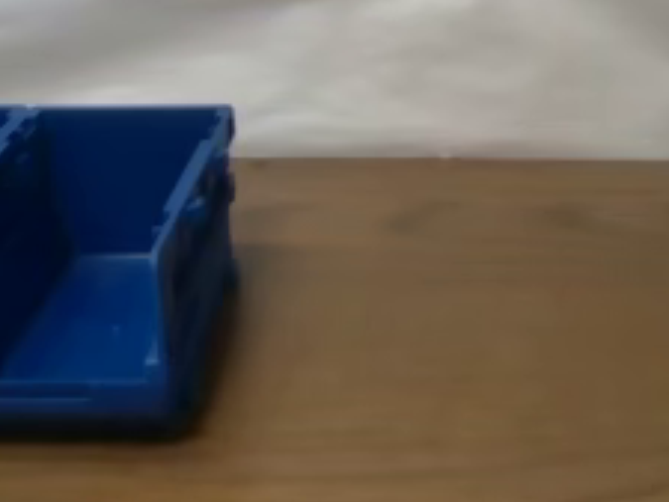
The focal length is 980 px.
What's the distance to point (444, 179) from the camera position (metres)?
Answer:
It's 0.601m away.
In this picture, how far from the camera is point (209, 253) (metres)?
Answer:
Roughly 0.431m from the viewpoint.
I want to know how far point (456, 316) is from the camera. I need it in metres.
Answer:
Somewhere near 0.462m.
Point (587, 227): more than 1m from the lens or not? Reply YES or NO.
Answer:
NO
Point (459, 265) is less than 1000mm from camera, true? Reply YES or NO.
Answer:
YES
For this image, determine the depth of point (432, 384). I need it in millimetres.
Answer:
That's 414mm.
